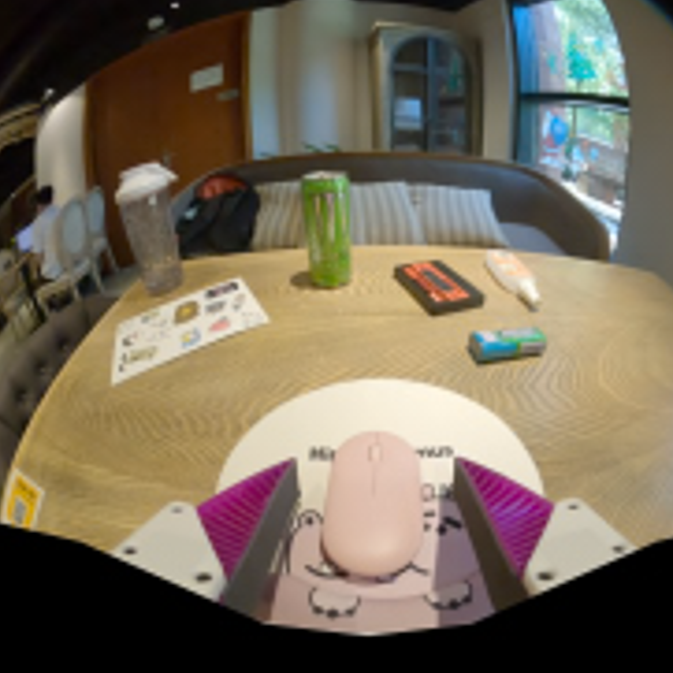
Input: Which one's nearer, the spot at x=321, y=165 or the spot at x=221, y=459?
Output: spot at x=221, y=459
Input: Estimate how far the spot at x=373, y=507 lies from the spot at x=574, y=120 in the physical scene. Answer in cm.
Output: 216.6
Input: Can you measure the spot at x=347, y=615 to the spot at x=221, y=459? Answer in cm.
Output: 15.2
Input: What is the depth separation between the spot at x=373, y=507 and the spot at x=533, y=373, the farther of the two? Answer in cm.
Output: 10.9
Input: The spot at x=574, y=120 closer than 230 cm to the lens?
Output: yes
